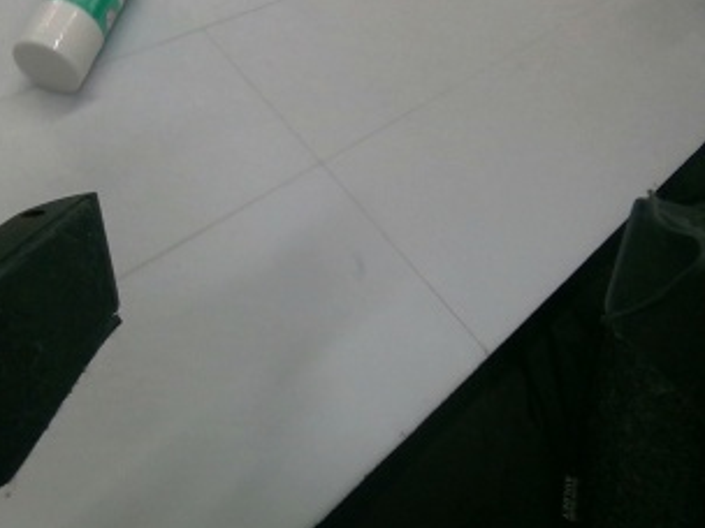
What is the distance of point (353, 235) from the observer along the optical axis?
21.2 cm

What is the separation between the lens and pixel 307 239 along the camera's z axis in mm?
204

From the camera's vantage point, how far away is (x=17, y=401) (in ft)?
0.210

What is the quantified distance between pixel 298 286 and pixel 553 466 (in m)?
0.125

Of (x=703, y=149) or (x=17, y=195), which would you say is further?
(x=703, y=149)

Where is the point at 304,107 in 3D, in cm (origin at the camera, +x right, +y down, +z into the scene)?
(-2.2, -7.3, 23.4)

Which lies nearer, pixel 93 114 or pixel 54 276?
pixel 54 276

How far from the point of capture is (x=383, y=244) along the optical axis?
0.700 feet

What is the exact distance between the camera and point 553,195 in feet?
0.830

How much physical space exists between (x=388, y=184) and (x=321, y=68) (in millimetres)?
71

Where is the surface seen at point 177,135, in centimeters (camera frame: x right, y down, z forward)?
(-7.4, -5.4, 20.9)

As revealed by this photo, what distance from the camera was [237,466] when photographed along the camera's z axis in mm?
162

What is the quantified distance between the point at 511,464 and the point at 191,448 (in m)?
0.121

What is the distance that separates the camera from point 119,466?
15.2 cm

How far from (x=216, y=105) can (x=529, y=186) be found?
15.4 cm

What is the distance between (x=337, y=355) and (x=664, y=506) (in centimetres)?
13.6

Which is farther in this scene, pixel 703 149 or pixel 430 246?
pixel 703 149

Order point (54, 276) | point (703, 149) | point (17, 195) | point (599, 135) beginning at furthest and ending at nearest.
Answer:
point (703, 149)
point (599, 135)
point (17, 195)
point (54, 276)

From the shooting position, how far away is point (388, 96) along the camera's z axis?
0.252 metres

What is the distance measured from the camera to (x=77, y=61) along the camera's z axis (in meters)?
0.191

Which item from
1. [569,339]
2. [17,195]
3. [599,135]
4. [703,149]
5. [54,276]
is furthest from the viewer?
[703,149]

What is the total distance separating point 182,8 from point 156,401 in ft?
0.619

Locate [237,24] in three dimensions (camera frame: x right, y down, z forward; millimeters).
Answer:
(-57, -119, 245)
